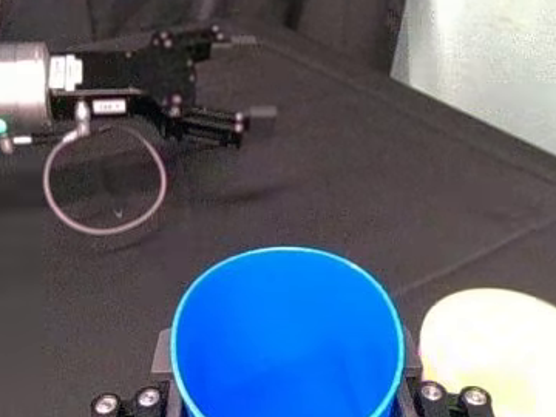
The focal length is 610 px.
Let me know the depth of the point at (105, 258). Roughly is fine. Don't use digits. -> Forty-two centimetres
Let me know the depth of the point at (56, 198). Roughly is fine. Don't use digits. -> Forty-eight centimetres
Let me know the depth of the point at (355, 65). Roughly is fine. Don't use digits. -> Seventy-three centimetres
